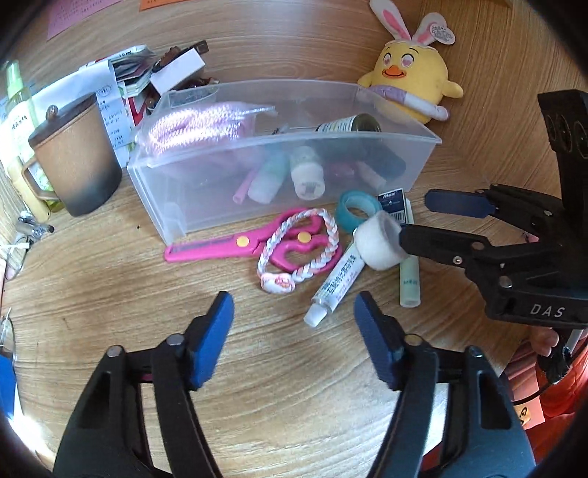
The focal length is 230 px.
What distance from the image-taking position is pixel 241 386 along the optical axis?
10.8 centimetres

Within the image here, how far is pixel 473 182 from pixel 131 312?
458 millimetres

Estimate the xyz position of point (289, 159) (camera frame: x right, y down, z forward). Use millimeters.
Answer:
(-3, -52, 144)

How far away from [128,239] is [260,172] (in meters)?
0.13

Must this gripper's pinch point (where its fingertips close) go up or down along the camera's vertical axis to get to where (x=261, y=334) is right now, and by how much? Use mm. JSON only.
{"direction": "down", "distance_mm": 24}

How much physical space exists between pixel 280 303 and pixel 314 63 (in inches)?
16.03

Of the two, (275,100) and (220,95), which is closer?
(220,95)

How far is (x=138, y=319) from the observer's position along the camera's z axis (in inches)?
4.79

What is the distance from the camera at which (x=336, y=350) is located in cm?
12.6

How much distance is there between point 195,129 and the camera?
0.336 ft

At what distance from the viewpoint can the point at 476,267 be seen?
0.265ft

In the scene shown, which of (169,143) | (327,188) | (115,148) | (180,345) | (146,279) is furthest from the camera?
(115,148)

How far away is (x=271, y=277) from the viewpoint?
0.447 ft

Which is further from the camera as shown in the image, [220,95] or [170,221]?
[220,95]

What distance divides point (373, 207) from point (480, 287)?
0.401 feet

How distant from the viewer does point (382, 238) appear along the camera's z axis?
14.0cm

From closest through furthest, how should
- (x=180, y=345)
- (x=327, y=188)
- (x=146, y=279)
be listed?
(x=180, y=345), (x=146, y=279), (x=327, y=188)

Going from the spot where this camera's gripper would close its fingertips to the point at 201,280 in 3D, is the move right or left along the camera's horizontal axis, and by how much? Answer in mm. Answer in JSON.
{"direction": "left", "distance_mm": 64}

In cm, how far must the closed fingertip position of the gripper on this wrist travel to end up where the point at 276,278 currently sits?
1.6

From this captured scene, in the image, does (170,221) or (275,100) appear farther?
(275,100)

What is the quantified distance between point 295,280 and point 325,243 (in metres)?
0.04

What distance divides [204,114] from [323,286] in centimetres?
12.3

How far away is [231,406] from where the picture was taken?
99 mm

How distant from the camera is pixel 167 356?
6.0cm

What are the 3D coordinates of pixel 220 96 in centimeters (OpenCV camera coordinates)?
(-8.7, -16.6, 21.8)

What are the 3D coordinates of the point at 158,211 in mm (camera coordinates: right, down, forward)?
(-93, -18, 135)

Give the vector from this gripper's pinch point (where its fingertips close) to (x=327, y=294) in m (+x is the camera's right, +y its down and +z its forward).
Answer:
(0.021, -0.001, 0.002)
